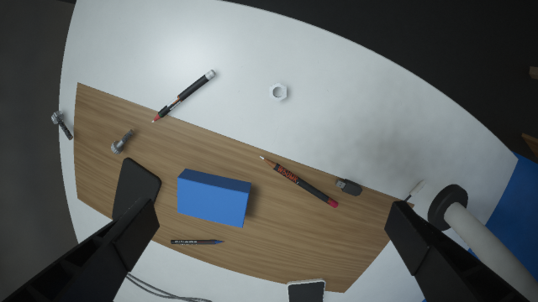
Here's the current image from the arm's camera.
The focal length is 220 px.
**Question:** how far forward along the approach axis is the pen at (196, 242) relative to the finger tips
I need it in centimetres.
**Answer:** About 17.8 cm

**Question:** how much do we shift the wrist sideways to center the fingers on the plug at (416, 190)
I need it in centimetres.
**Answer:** Right by 21.9 cm

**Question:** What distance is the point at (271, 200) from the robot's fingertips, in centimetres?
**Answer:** About 21.4 cm

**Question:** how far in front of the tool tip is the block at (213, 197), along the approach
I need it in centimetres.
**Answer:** About 15.5 cm

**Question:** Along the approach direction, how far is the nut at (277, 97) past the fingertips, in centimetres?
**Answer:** About 17.8 cm

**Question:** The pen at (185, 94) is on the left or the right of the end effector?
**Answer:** Left

